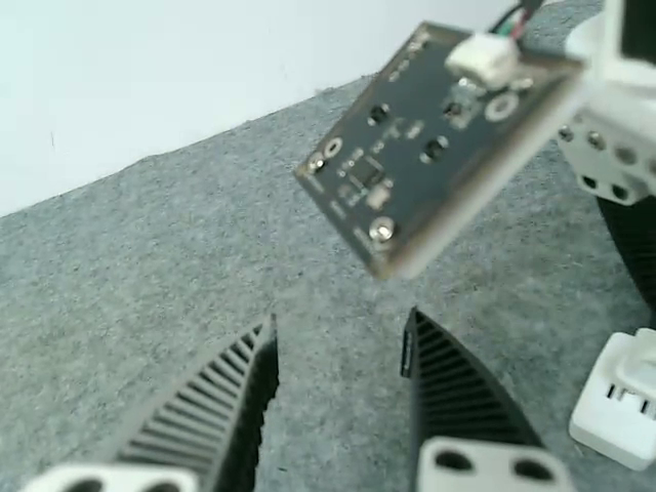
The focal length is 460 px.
farthest of the point at (199, 262) and the point at (32, 160): the point at (32, 160)
farthest of the point at (329, 77) and the point at (436, 393): the point at (329, 77)
farthest of the point at (92, 66) and the point at (472, 306): the point at (92, 66)
range to the point at (510, 270): 0.267 metres
distance from the point at (32, 160) to the point at (510, 270): 0.426 metres
